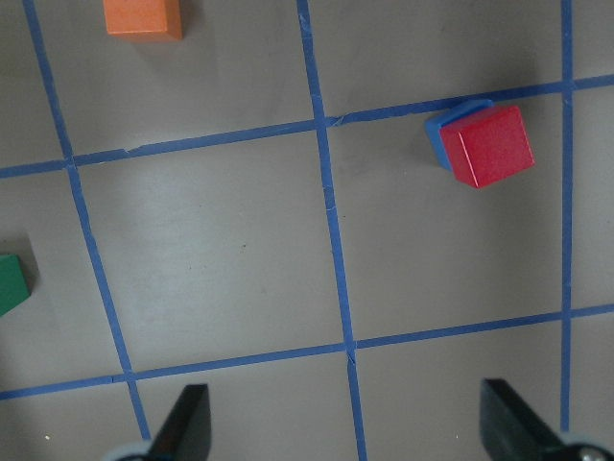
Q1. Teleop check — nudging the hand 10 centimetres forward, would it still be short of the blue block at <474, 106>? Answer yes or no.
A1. Yes

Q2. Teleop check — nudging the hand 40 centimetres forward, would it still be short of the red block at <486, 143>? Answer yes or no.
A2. No

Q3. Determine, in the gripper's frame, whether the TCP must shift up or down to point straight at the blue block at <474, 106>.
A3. Up

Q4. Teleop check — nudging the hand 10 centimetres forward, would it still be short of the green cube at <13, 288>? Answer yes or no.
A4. Yes

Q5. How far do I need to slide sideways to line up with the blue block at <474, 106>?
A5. Right: 0.130 metres

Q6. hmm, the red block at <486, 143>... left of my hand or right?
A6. Right

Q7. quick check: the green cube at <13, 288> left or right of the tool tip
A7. Left

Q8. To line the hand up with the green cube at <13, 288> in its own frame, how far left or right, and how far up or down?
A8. Left: 0.309 metres and down: 0.032 metres

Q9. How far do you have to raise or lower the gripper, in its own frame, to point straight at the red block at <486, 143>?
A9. Up: 0.104 metres

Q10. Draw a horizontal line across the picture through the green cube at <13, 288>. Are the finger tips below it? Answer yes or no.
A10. Yes

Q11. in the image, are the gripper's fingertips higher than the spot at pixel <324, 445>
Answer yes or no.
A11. Yes

